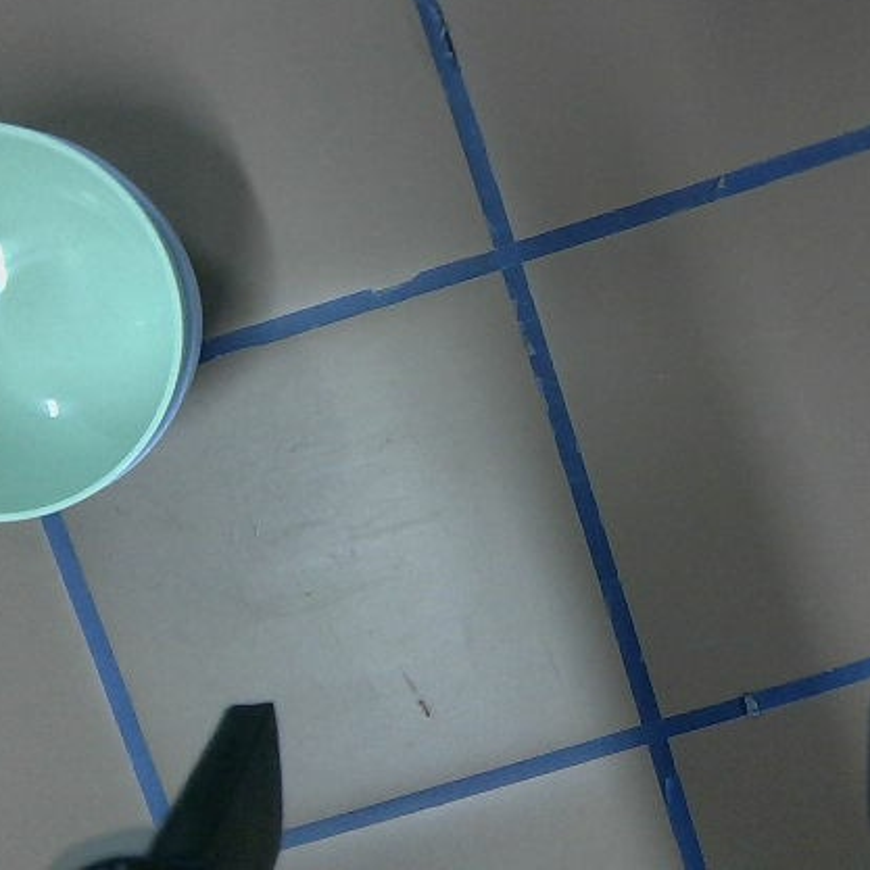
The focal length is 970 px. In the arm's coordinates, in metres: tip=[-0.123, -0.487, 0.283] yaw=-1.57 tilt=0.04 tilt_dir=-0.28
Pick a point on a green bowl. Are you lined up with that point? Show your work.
Green bowl: pixel (11, 322)
Going straight down, the gripper lands at: (516, 450)
Gap right in the image: about -0.223 m
Gap up in the image: about 0.065 m
Image right, in the arm's axes = (cos(yaw), sin(yaw)) = (cos(-1.57), sin(-1.57)) = (0.001, -1.000)
Image up, in the arm's axes = (-sin(yaw), cos(yaw)) = (1.000, 0.001)
Move = gap right * image right + gap up * image up = -0.223 * (0.001, -1.000) + 0.065 * (1.000, 0.001) = (0.065, 0.223) m
New position = tip + move = (-0.123, -0.487) + (0.065, 0.223) = (-0.058, -0.264) m
Distance to move = sqrt(0.065^2 + 0.223^2) = 0.232 m
Lined up (within 0.02 m)? 0.232 >= 0.02, so no
